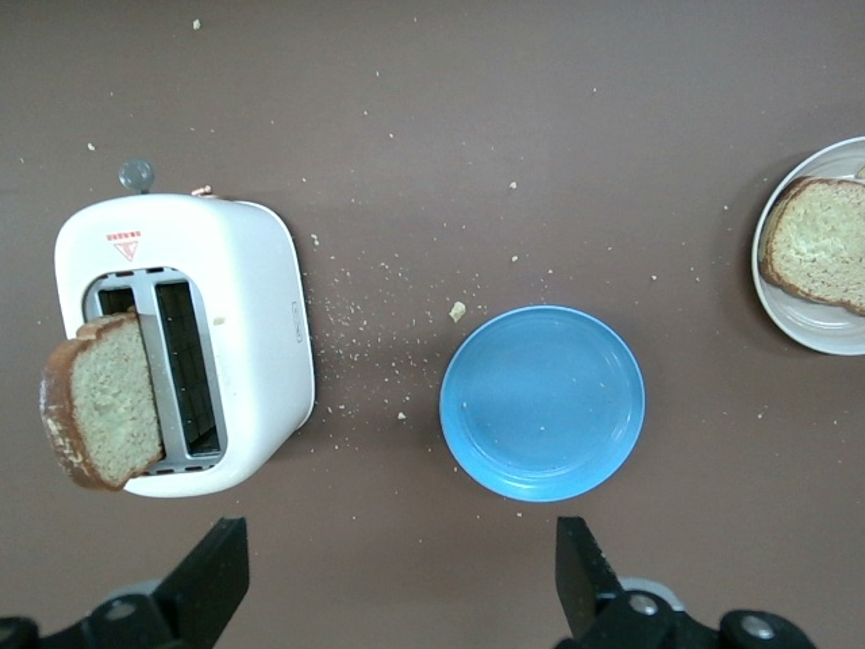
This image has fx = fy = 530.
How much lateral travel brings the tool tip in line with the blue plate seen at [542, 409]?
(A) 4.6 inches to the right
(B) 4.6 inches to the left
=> (A)
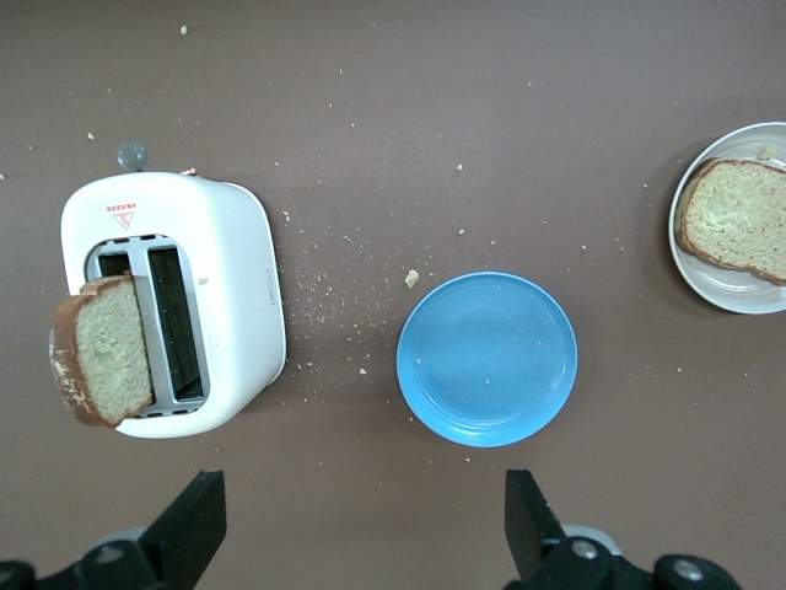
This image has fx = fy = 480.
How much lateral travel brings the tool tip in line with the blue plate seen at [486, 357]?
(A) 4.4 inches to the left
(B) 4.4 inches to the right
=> (B)
